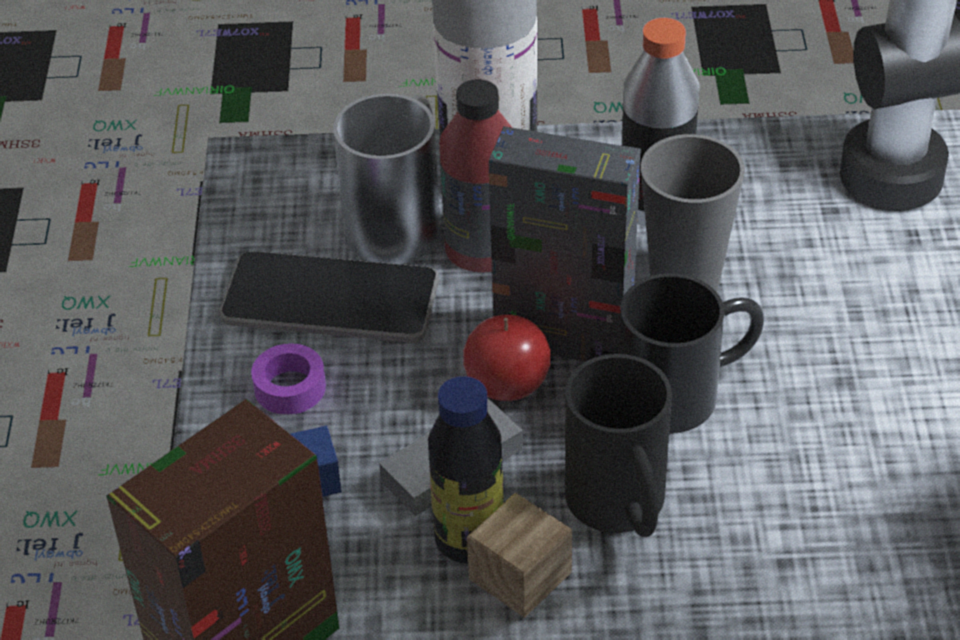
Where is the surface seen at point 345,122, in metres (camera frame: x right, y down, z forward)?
(-0.099, -0.145, 1.419)

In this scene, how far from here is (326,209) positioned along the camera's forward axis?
4.905 feet

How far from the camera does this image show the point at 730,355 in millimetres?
1341

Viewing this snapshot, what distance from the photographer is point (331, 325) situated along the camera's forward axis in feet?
4.579

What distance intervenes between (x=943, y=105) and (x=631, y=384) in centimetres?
189.2

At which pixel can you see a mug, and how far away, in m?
(684, 321), 1.338 m

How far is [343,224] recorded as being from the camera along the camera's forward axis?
1462mm

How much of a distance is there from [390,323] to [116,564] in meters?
1.137

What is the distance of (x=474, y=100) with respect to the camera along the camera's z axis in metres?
1.350

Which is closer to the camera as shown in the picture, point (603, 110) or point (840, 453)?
point (840, 453)

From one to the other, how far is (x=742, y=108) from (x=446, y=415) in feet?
6.337

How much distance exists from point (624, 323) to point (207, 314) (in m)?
0.326

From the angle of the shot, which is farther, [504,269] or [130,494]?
[504,269]

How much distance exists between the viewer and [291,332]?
140.3 centimetres

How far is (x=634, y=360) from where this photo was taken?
1.239 meters

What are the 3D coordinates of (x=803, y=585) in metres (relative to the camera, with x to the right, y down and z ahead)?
(0.206, 0.169, 1.234)

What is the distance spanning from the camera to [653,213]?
1.353m

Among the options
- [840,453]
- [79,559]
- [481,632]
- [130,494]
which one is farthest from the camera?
[79,559]
